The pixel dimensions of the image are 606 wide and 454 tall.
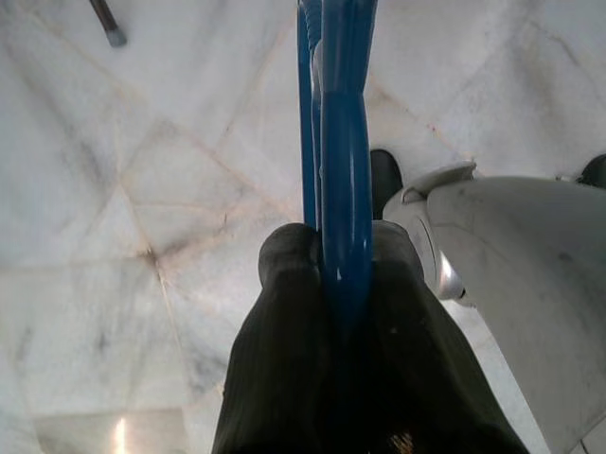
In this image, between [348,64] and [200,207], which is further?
[200,207]

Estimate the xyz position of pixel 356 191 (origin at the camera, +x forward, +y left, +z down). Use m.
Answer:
(0.069, -0.010, -0.006)

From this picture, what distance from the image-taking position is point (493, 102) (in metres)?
0.568

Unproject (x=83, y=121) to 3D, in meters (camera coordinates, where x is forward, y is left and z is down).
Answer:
(0.640, 0.369, -0.178)

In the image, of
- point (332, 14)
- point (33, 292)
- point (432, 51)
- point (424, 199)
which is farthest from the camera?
point (33, 292)

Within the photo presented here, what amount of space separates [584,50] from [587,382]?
60.1 cm

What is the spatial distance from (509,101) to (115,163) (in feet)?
2.102

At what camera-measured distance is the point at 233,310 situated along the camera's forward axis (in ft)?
2.215

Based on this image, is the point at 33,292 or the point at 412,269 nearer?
the point at 412,269

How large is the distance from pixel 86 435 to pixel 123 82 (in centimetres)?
70.0

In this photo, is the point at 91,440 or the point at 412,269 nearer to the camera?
the point at 412,269

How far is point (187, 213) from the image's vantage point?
2.136 feet

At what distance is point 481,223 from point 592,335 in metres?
0.086

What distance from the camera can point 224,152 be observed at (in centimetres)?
62.4

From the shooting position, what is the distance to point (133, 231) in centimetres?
66.8

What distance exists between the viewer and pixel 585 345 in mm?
129

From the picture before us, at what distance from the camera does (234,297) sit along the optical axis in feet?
2.199

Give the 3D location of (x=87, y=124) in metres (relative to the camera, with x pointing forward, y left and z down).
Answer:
(0.641, 0.363, -0.173)

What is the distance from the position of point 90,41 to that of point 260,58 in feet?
0.923

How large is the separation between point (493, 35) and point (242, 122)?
1.297 ft

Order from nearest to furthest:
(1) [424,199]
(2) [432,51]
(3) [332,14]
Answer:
1. (3) [332,14]
2. (1) [424,199]
3. (2) [432,51]

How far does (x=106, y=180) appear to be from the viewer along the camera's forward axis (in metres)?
0.656

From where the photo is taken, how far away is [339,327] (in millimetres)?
67
